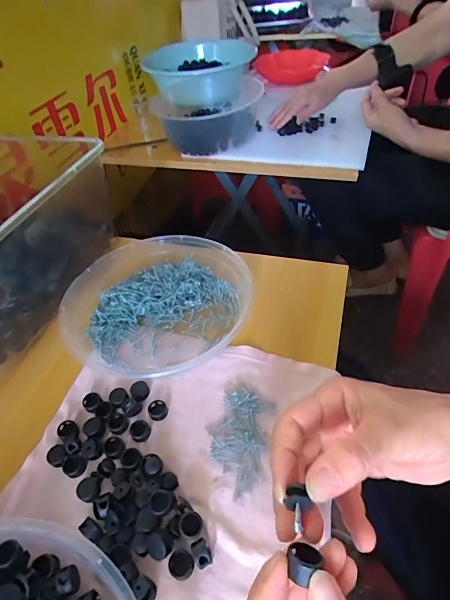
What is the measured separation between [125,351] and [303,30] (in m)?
1.259

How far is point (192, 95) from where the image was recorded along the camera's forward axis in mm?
945

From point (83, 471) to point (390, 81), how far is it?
2.960 feet

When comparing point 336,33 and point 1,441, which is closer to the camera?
point 1,441

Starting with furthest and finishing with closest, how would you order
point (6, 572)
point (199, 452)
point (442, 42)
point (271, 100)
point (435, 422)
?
1. point (271, 100)
2. point (442, 42)
3. point (199, 452)
4. point (6, 572)
5. point (435, 422)

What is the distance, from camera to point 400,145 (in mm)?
706

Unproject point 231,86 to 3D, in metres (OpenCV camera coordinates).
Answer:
(0.016, -0.496, 0.875)

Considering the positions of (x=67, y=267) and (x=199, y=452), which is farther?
(x=67, y=267)

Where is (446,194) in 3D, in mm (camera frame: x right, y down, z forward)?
(422, -201, 717)

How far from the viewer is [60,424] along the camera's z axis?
0.341 meters

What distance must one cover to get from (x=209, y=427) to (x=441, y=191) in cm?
65.4

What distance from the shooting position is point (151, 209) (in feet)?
4.230

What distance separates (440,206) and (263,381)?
608 millimetres

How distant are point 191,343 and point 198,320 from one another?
0.030 m

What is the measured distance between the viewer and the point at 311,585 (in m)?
0.165

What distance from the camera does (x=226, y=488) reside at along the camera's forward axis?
0.980 feet

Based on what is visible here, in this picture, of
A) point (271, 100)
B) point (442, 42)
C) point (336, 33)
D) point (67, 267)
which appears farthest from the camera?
point (336, 33)

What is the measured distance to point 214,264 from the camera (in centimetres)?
46.0

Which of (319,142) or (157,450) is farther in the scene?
(319,142)

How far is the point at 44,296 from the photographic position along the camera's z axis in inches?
16.60

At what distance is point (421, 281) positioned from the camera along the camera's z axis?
84.0cm

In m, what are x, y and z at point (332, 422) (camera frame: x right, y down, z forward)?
(0.066, 0.075, 0.230)

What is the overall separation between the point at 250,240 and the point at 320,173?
44.7 centimetres
